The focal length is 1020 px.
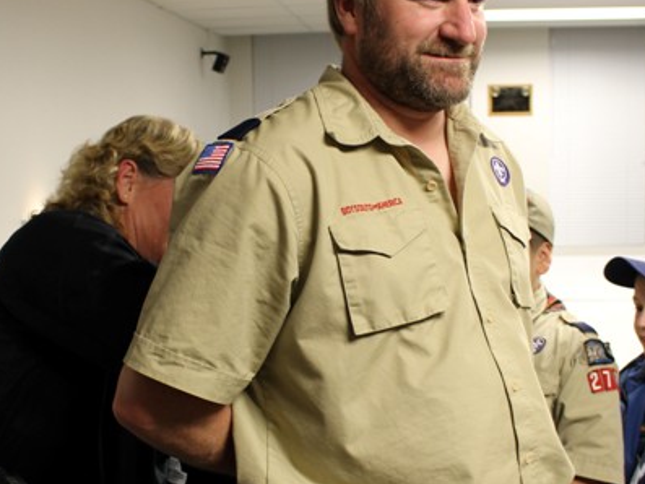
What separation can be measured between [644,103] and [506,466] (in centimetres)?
798

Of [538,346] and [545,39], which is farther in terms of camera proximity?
[545,39]

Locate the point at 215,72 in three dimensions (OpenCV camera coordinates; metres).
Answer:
(-0.85, -1.34, 8.06)

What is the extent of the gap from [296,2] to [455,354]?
5.50 m

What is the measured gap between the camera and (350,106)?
127 cm

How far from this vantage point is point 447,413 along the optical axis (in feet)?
3.92

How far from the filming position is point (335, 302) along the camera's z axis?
1.18 m

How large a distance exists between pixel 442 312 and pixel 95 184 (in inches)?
31.2

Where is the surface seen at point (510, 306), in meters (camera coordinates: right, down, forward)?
(0.24, 0.08, 1.33)

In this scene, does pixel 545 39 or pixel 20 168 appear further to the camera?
pixel 545 39

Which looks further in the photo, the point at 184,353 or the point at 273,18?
the point at 273,18

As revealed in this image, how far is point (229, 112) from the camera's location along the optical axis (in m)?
8.91

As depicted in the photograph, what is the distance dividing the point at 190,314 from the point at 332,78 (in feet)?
1.22

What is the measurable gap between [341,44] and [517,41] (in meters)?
7.59

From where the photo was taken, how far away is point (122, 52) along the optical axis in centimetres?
561

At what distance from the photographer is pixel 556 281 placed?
5.06m

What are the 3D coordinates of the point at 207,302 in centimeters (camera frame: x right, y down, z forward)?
(-13, 7, 115)

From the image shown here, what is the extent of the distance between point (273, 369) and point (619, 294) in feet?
12.1

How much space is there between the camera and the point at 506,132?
875 centimetres

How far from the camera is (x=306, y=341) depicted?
1174mm

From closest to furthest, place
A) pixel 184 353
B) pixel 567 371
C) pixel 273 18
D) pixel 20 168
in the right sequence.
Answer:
1. pixel 184 353
2. pixel 567 371
3. pixel 20 168
4. pixel 273 18

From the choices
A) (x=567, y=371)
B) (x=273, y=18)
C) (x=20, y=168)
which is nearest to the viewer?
(x=567, y=371)

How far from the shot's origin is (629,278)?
2327 millimetres
